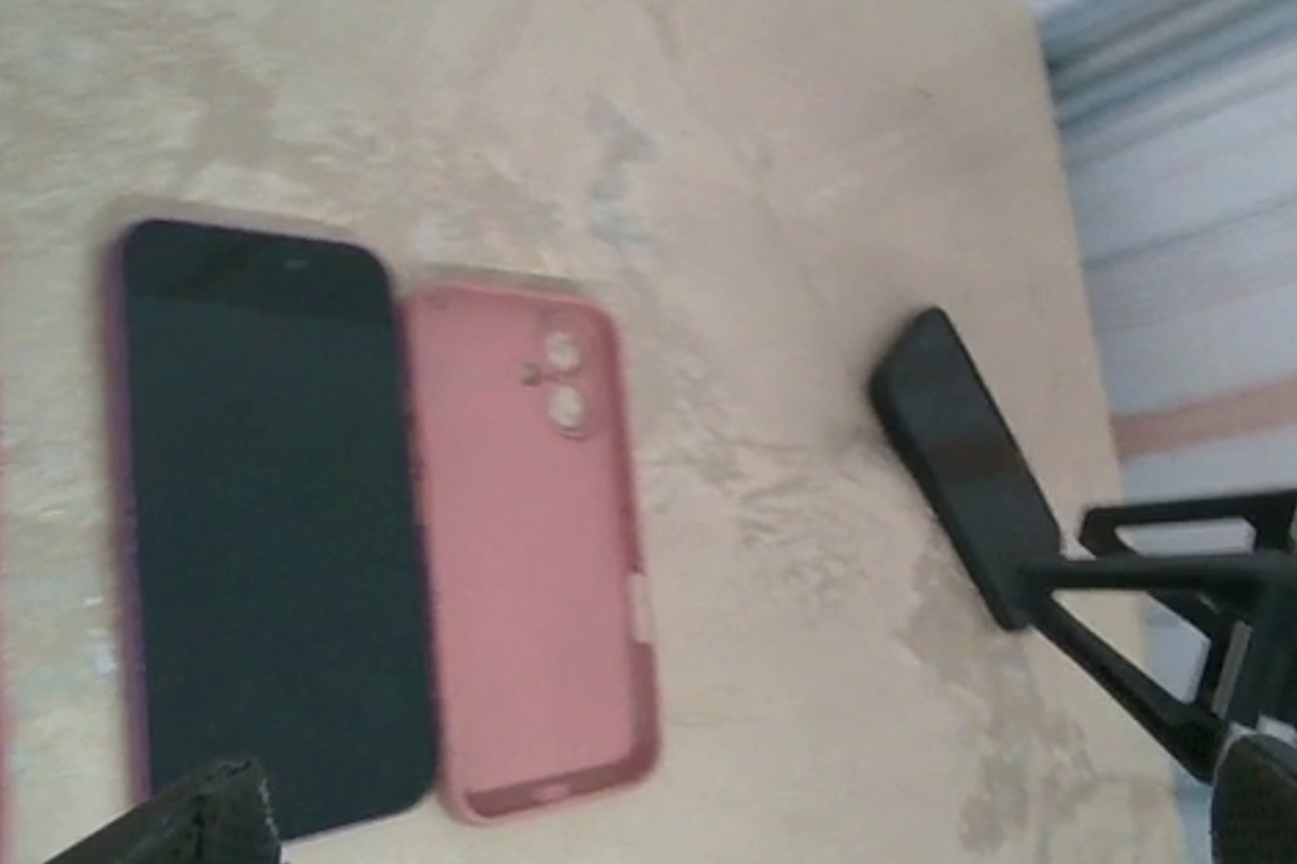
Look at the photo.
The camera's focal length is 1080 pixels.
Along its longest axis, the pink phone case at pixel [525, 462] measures 0.153 meters.
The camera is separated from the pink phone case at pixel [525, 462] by 0.324 meters.
